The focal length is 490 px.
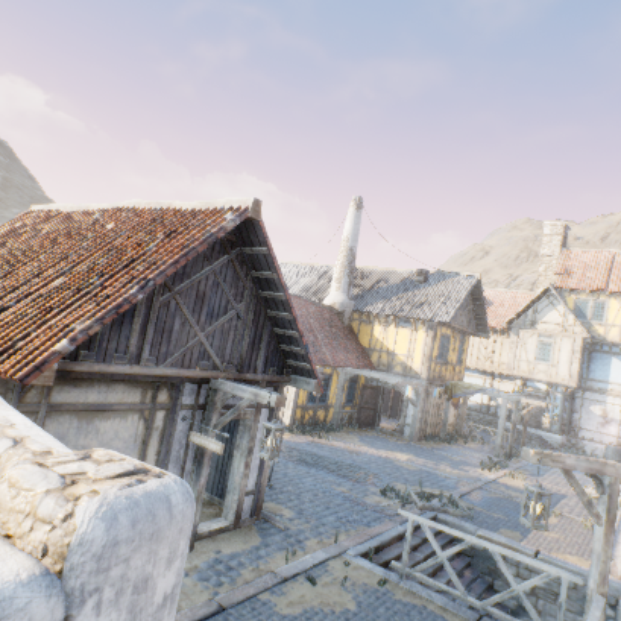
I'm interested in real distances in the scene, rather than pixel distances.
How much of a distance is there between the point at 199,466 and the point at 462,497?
10.3 m

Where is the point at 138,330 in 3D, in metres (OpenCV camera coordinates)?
(-2.54, 0.28, 7.11)

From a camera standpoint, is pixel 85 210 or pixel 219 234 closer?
pixel 219 234

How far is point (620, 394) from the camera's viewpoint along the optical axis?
29338mm

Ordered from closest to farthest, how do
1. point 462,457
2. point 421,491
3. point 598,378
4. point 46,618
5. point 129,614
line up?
point 46,618, point 129,614, point 421,491, point 462,457, point 598,378

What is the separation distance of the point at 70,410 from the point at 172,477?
5.20 m

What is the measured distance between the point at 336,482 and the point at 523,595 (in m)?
6.99

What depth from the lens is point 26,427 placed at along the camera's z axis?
3.49 metres

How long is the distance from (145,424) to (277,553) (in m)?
3.61

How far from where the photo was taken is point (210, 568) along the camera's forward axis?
8125 millimetres

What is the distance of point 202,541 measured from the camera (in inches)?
356

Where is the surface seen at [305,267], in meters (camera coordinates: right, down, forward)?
(-0.35, -2.88, 32.28)

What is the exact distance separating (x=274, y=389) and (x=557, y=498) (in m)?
13.1

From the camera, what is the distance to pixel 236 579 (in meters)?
7.96

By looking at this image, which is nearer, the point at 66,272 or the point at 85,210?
the point at 66,272

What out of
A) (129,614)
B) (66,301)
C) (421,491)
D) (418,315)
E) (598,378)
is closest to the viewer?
(129,614)

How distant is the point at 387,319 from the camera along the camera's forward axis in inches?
1010

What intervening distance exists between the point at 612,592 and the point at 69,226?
13996 millimetres

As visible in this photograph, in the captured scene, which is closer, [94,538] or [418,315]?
[94,538]

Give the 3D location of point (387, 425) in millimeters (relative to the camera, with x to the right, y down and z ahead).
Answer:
(4218, 6312, 27307)

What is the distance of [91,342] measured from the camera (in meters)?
6.57

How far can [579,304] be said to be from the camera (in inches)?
1206

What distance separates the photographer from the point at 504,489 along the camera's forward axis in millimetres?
17705
